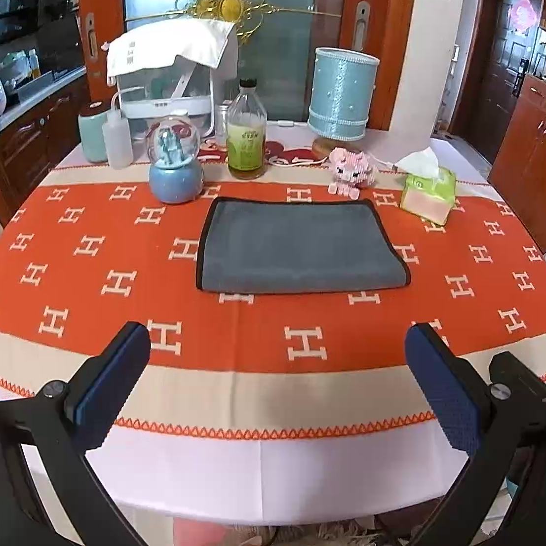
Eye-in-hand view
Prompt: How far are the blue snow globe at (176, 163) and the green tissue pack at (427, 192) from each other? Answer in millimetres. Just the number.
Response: 452

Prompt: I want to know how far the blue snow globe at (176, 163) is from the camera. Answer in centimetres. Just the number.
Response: 48.9

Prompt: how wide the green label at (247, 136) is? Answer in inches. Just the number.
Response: 2.6

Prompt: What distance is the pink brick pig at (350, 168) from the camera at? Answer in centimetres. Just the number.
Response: 53.8

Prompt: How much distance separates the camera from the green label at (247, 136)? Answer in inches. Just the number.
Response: 20.6

